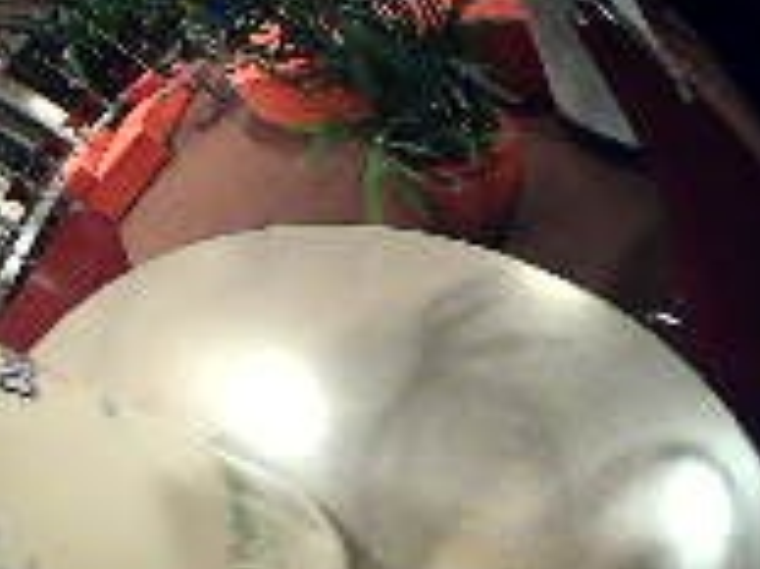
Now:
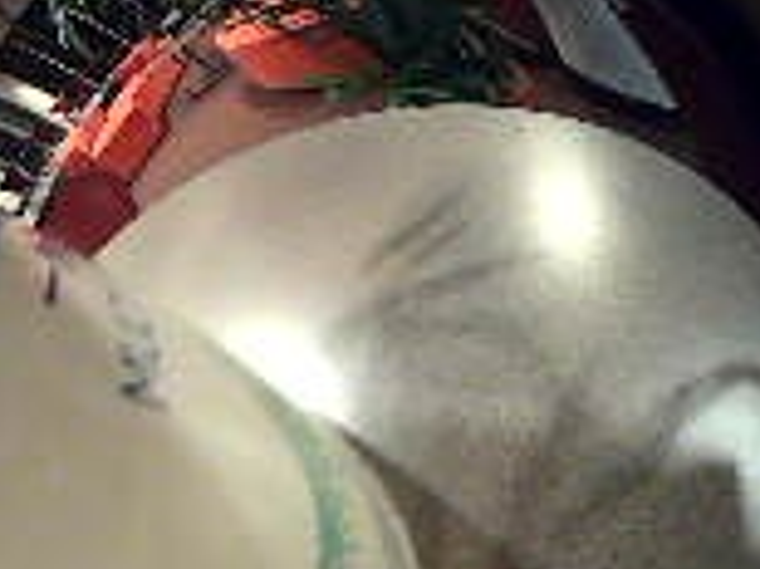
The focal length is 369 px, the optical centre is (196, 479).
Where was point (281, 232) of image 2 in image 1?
[197, 333]
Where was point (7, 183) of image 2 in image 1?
[12, 193]
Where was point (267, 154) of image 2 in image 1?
[204, 252]
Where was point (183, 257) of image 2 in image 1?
[134, 336]
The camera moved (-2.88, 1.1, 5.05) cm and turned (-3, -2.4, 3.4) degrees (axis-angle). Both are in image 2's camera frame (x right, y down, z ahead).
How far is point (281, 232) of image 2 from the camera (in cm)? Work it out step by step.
In image 1: (197, 333)
Lens distortion: too large to triangulate
Depth ≈ 12.2 cm
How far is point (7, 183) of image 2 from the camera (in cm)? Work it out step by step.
In image 1: (12, 193)
Lens distortion: too large to triangulate
Depth ≈ 403.4 cm
